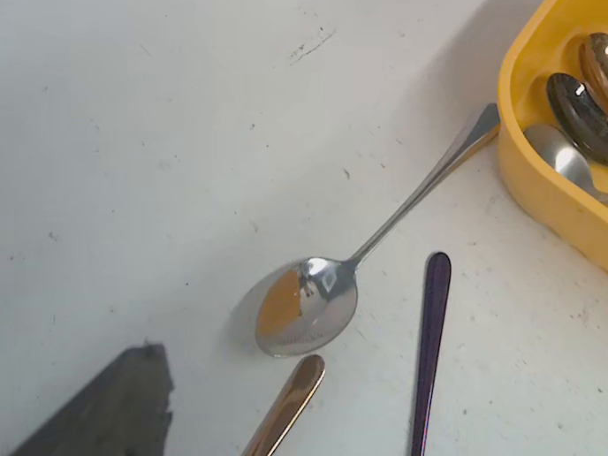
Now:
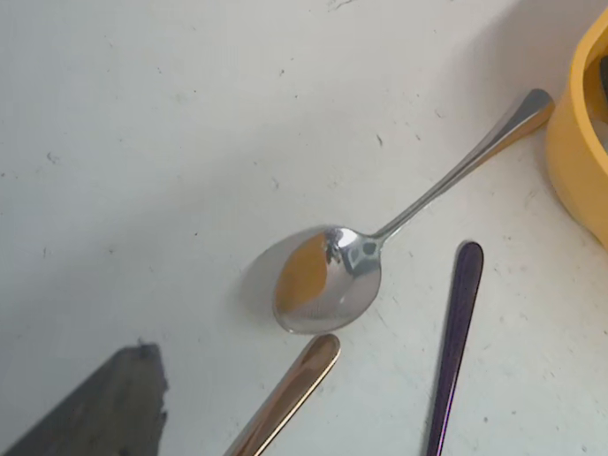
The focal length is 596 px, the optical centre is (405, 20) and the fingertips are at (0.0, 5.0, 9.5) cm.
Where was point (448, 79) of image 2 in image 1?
[406, 108]
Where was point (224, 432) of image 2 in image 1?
[226, 455]
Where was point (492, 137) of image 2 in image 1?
[451, 154]
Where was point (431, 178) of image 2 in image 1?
[397, 200]
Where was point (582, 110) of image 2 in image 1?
[512, 121]
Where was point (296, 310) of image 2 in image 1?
[275, 337]
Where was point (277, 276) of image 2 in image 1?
[258, 310]
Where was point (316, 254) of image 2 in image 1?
[291, 284]
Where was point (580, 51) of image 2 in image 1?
[505, 64]
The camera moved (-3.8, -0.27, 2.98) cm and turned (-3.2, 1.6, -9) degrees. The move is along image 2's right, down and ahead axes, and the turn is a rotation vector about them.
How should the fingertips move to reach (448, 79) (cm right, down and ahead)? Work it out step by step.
In image 1: (406, 108)
Lens distortion: small
Without the rotation = (406, 108) rotated by (3.2, -1.6, 9) degrees = (378, 72)
Disparity in x = 378 - 448 = -70 px
Pixels from centre = 378 - 405 = -27 px
Depth = (focal length * move right - pixels from centre * move ahead) / disparity = (596 * (-3.8) - (-27) * 2.98) / (-70) = (-2264.8 - (-80.46)) / (-70) = -2184.34 / (-70) = 31.2 cm
Right of the camera ≈ 2.2 cm
Down from the camera ≈ 2.8 cm
Offset = (right, down, depth) - fingertips = (2.2, 2.8, 31.2) - (0.0, 5.0, 9.5) = (2.2, -2.2, 21.7) cm
Between the fingers? no
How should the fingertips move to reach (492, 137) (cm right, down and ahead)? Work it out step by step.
In image 1: (451, 154)
Lens distortion: small
Without the rotation = (451, 154) rotated by (3.2, -1.6, 9) degrees = (415, 124)
Disparity in x = 415 - 492 = -77 px
Pixels from centre = 415 - 405 = 10 px
Depth = (focal length * move right - pixels from centre * move ahead) / disparity = (596 * (-3.8) - 10 * 2.98) / (-77) = (-2264.8 - 29.8) / (-77) = -2294.6 / (-77) = 29.8 cm
Right of the camera ≈ 4.3 cm
Down from the camera ≈ 5.4 cm
Offset = (right, down, depth) - fingertips = (4.3, 5.4, 29.8) - (0.0, 5.0, 9.5) = (4.3, 0.4, 20.3) cm
Between the fingers? no
